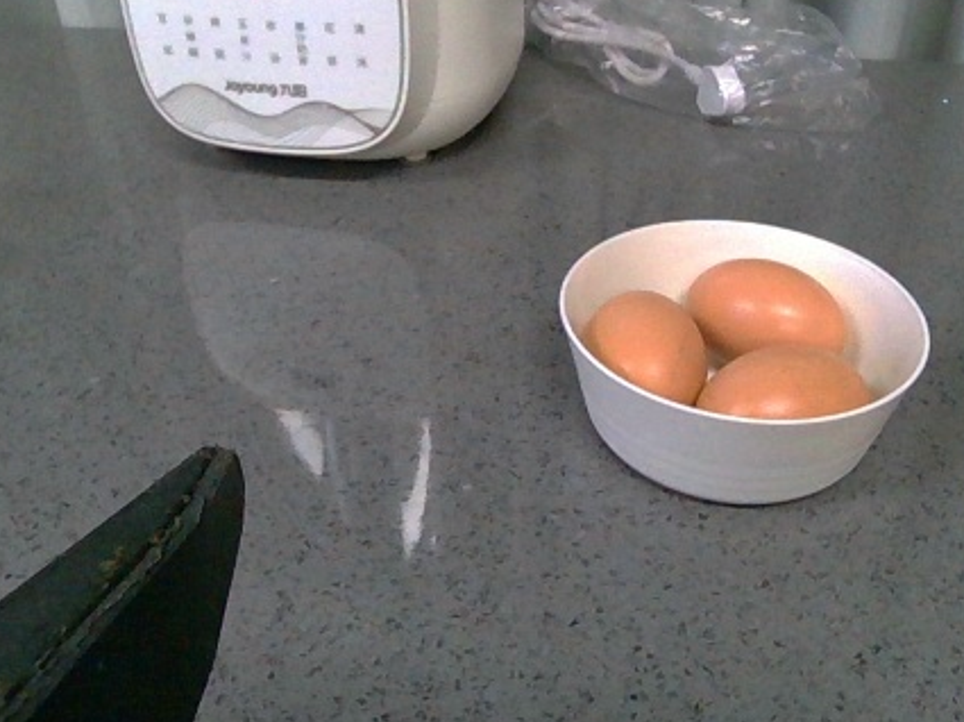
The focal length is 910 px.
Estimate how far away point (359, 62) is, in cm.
43.9
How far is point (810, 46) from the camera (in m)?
0.550
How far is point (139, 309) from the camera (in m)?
0.383
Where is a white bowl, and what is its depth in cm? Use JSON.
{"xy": [715, 457], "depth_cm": 26.2}
